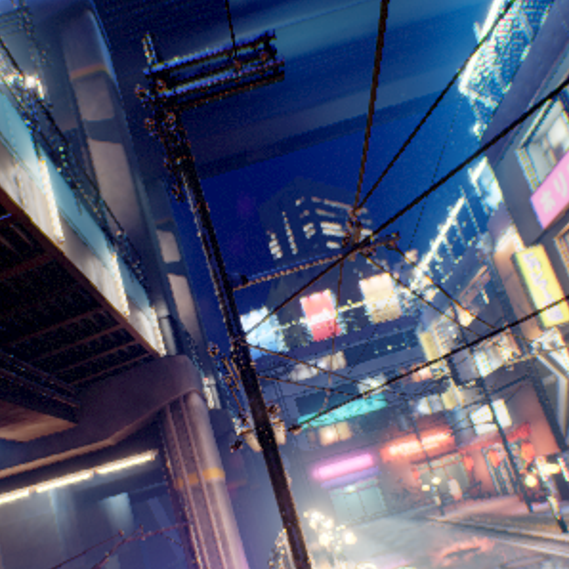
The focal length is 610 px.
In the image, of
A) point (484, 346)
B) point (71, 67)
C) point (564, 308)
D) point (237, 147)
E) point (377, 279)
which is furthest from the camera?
point (377, 279)

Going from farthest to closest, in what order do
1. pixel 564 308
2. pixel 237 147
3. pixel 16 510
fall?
pixel 237 147 > pixel 16 510 > pixel 564 308

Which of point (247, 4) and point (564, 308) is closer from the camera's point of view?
point (564, 308)

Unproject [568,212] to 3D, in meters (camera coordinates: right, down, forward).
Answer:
(7.61, -1.77, 17.75)

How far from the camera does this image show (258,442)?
6984 millimetres

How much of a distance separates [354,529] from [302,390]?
1345 cm

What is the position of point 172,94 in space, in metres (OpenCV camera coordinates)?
(-1.53, -2.46, 8.48)

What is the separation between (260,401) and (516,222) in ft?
52.2

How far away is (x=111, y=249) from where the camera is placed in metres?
17.8

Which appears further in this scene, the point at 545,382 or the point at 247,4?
the point at 247,4

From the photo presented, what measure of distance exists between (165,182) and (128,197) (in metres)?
18.0

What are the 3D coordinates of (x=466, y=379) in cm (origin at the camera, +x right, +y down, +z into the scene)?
(792, 436, 2733)

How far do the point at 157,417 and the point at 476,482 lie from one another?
26.1 metres

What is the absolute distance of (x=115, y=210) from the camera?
23698 mm

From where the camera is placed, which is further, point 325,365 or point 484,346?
point 325,365

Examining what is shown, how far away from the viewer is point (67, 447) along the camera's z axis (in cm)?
2008

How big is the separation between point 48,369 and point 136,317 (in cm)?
331

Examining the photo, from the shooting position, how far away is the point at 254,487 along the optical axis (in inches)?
1817

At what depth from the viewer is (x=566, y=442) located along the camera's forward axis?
86.8ft

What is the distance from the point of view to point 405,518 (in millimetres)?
41544

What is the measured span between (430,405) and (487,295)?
71.9ft

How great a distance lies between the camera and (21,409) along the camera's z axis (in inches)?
651

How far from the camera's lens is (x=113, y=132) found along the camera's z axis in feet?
81.5
